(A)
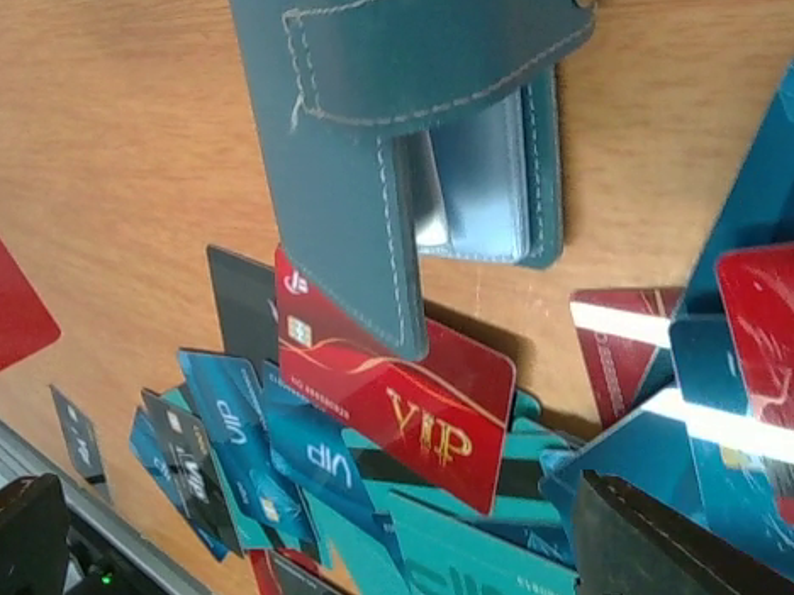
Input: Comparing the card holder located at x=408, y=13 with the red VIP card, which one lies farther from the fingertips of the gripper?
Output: The red VIP card
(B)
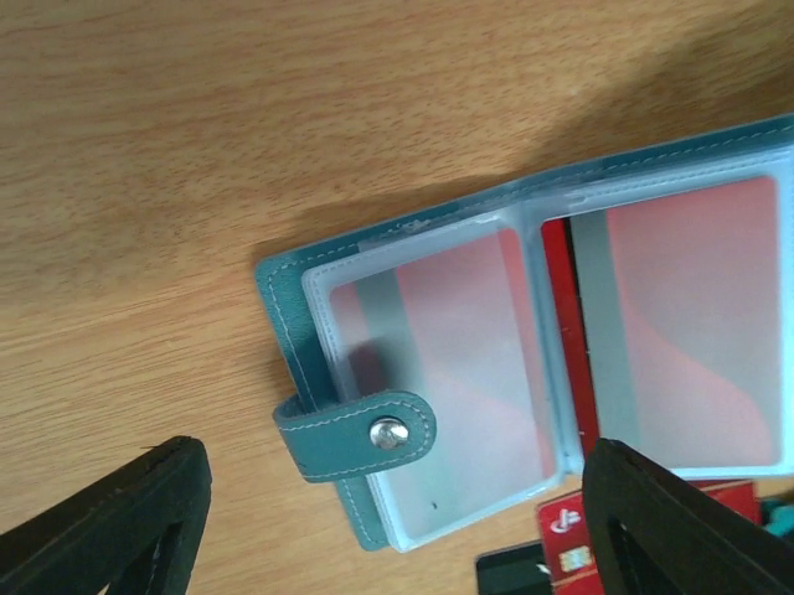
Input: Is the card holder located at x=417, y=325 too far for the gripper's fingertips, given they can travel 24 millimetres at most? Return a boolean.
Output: True
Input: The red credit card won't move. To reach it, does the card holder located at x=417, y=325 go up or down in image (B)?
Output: Down
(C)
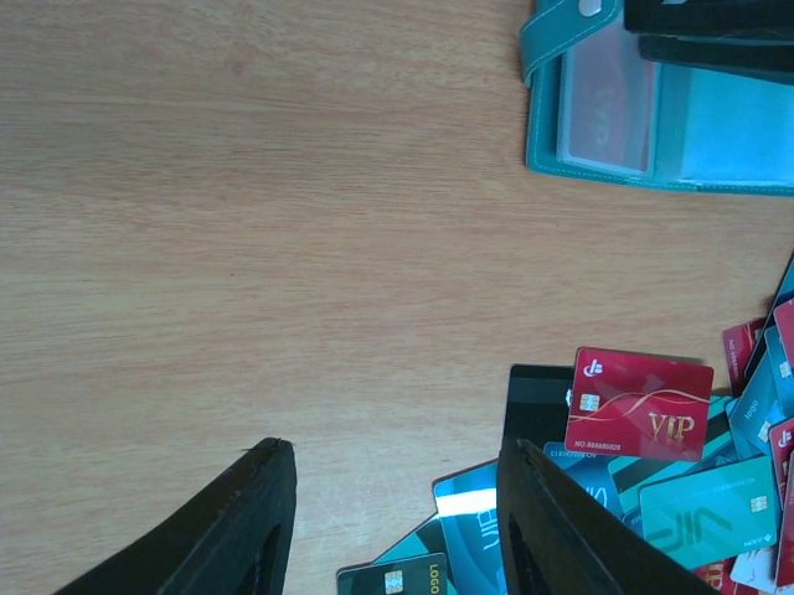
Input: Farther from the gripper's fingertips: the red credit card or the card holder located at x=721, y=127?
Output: The card holder
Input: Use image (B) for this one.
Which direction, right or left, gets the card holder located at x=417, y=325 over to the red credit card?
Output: Right
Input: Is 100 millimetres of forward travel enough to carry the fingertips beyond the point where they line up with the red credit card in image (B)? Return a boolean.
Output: True
